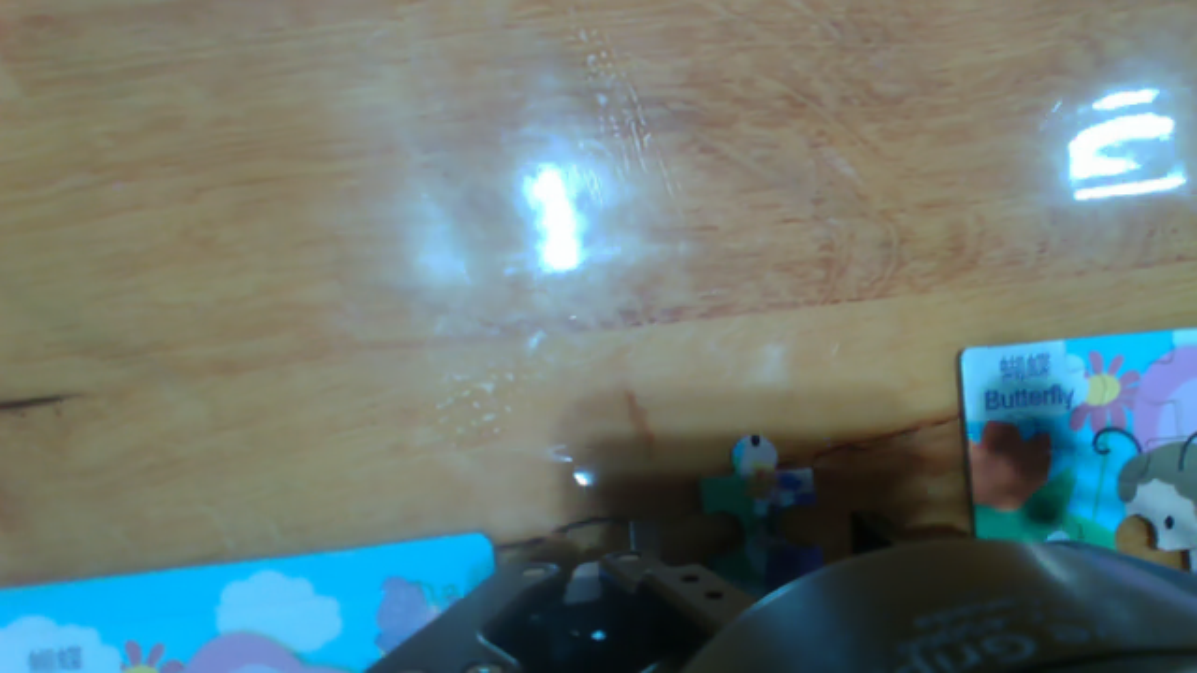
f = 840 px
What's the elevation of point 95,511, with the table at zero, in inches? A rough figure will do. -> ~0in
